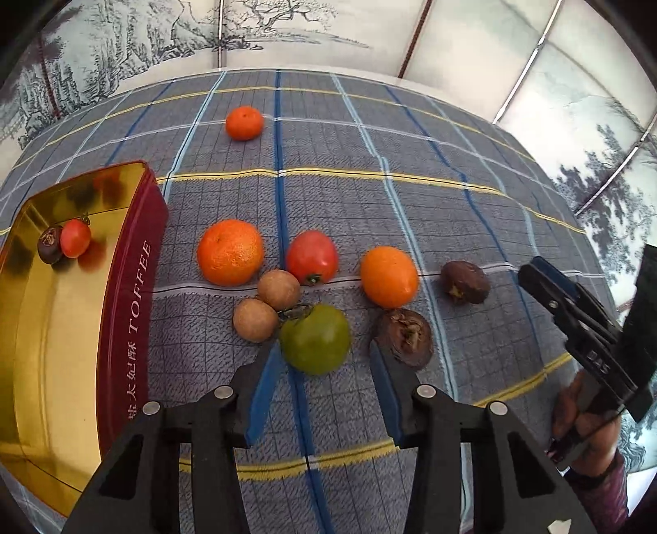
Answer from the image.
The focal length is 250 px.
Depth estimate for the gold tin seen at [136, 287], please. 11.7 centimeters or so.
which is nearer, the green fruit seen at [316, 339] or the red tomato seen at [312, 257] It looks like the green fruit is nearer.
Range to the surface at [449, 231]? Depth: 21.5 centimeters.
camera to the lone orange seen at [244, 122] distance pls Somewhere near 20.3 centimeters.
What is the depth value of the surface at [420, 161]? Depth: 26.2 centimeters.
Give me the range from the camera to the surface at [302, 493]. I'd say 10.3 centimeters.
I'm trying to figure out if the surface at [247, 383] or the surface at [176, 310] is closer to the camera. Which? Pretty sure it's the surface at [247, 383].
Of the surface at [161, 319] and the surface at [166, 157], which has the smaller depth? The surface at [161, 319] sits closer.
